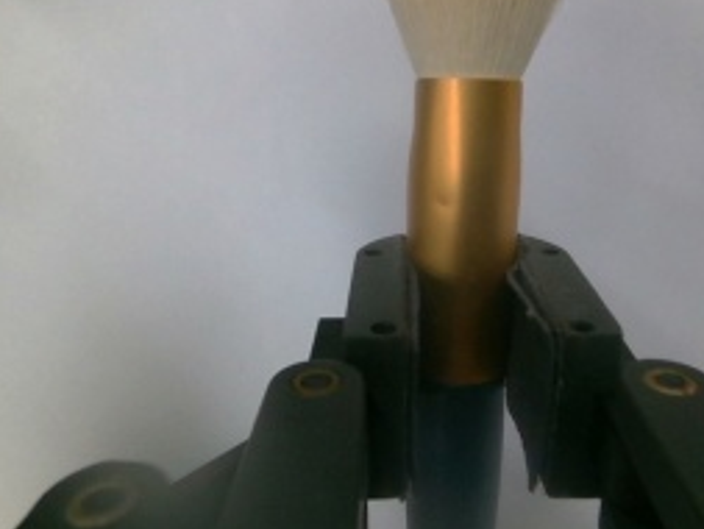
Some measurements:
Along the camera's viewing axis, the white table at pixel (96,126) is 23.1 cm out.
The range from the camera to the spot at (502,363) is 8.4 cm.
Measured from the camera, the spot at (276,121) is 20.7 cm away.
From the camera's viewpoint, the closer of the spot at (29,215) and the spot at (70,430) is the spot at (70,430).
